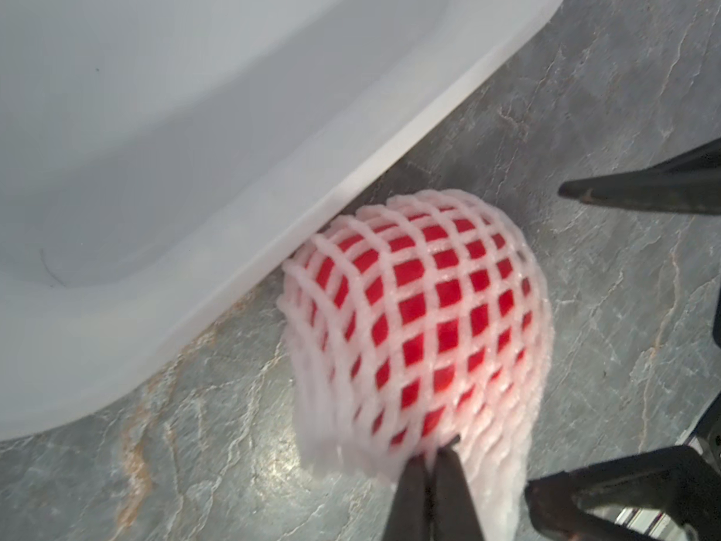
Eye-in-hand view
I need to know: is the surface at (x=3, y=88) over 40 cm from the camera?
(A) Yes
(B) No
B
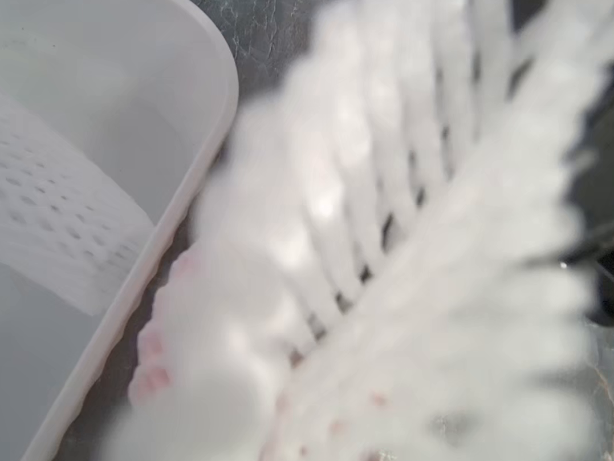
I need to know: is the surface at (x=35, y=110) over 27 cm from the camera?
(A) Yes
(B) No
B
